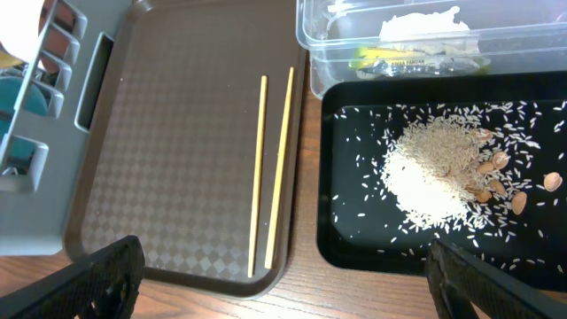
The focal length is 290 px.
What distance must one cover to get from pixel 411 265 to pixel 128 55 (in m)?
0.473

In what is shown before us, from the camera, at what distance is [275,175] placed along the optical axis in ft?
1.097

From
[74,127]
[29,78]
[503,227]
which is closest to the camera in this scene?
[503,227]

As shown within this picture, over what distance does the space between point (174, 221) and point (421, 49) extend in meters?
0.326

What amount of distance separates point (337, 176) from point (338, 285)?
0.367 feet

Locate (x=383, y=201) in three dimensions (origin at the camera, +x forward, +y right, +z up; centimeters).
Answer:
(29.9, 10.6, -4.5)

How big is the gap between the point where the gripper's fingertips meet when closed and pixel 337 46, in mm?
211

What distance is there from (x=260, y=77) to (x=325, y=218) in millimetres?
196

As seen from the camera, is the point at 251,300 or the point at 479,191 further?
the point at 251,300

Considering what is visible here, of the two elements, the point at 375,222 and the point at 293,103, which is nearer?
the point at 375,222

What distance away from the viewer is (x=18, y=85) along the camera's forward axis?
1.134ft

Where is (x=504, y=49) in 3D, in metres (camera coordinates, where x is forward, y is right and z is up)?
(0.235, 0.184, 0.090)

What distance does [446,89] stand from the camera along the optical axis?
0.292 m

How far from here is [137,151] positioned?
39.0 centimetres

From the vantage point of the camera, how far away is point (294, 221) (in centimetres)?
31.6

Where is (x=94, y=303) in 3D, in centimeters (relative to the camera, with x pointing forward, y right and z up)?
(7.3, -4.8, -3.7)

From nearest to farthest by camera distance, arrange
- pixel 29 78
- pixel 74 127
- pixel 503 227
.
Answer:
pixel 503 227
pixel 29 78
pixel 74 127

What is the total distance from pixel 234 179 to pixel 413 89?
222 millimetres

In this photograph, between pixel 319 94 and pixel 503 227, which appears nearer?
pixel 503 227

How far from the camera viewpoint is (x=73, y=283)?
6.7 centimetres

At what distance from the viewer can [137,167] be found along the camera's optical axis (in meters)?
0.383

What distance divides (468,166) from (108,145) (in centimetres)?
44.8

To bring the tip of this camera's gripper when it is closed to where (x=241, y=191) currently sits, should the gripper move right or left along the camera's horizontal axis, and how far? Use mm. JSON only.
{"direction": "left", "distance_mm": 46}

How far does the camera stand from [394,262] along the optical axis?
0.913ft

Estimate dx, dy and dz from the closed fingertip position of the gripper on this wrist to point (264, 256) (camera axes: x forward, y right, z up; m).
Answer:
(0.219, -0.018, -0.072)

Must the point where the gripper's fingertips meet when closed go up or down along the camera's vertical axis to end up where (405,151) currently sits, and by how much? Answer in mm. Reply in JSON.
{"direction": "up", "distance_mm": 42}

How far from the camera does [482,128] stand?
11.52 inches
